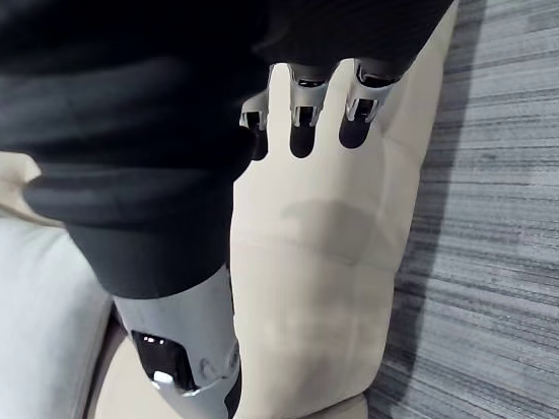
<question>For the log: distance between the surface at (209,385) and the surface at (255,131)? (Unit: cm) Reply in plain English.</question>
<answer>Roughly 11.4 cm in a straight line.</answer>
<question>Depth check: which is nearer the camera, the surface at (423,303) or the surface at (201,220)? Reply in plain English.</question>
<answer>Going with the surface at (201,220).</answer>
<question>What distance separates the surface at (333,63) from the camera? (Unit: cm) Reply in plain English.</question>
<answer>I'd say 7.3 cm.</answer>
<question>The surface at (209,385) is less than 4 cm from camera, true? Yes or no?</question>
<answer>No</answer>
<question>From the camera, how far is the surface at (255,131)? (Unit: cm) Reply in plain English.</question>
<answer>It's roughly 15.2 cm from the lens.</answer>
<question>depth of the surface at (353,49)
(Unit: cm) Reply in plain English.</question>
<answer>That's 7.0 cm.</answer>
